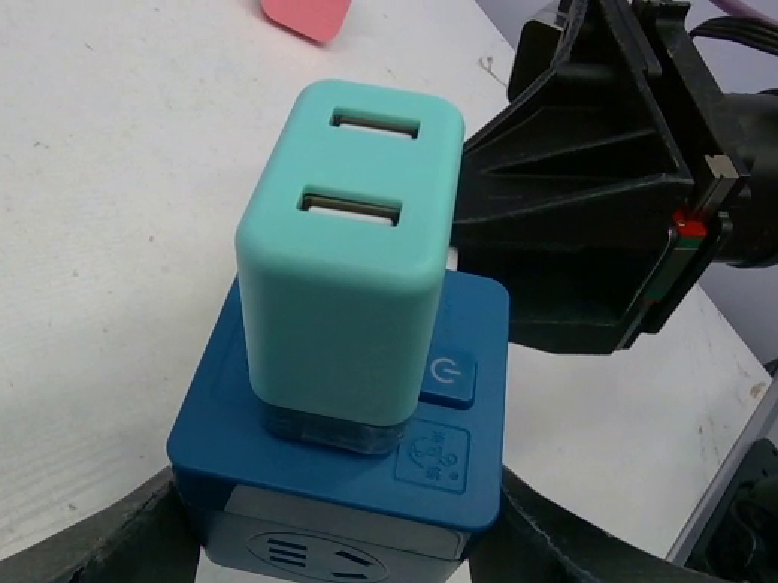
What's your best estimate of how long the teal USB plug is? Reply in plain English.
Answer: In real life, the teal USB plug is about 56 mm long.
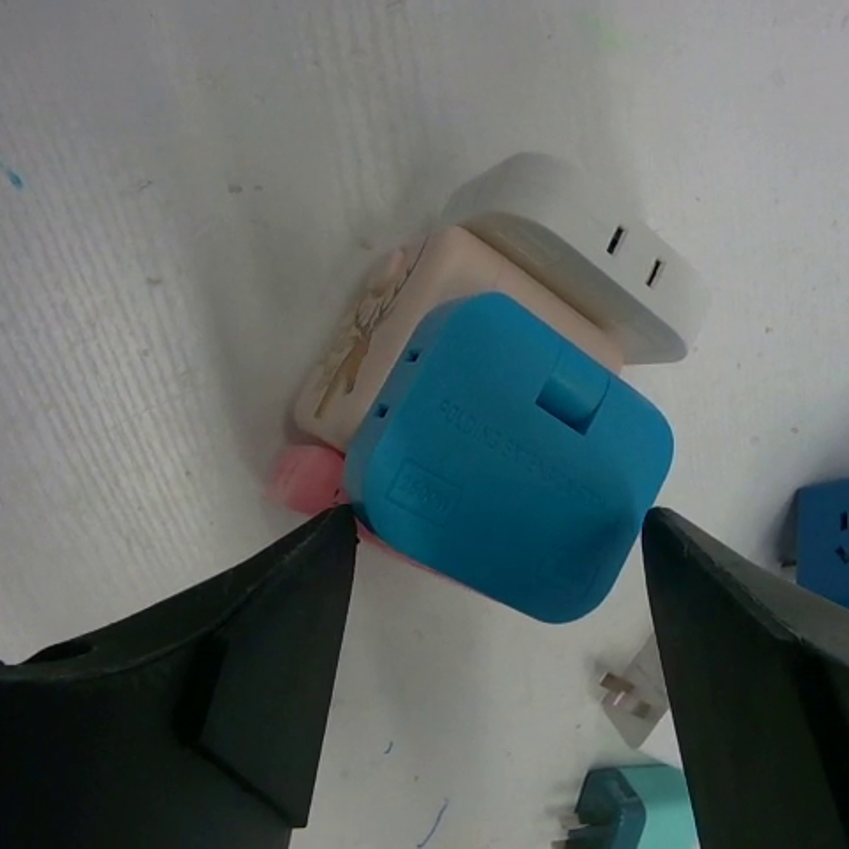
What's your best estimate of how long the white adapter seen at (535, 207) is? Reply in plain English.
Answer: In real life, the white adapter seen at (535, 207) is about 60 mm long.
